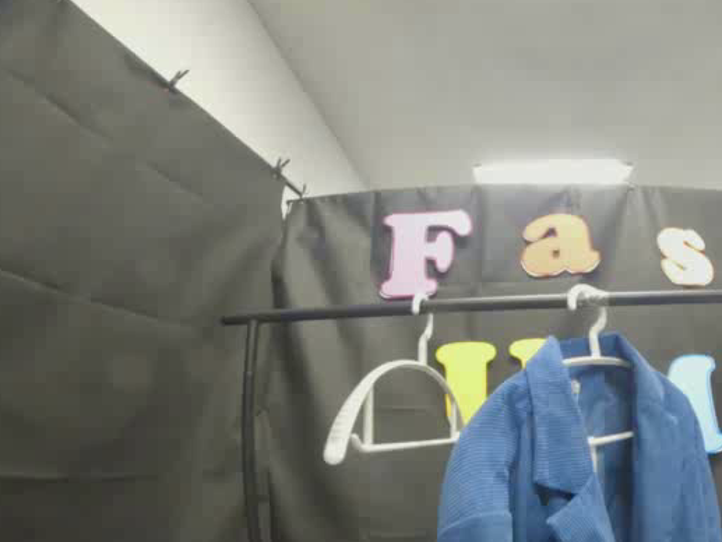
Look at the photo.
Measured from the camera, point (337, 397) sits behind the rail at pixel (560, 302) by 71 centimetres.
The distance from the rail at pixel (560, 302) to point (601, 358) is 9 centimetres.
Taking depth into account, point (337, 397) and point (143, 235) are 71 centimetres apart.
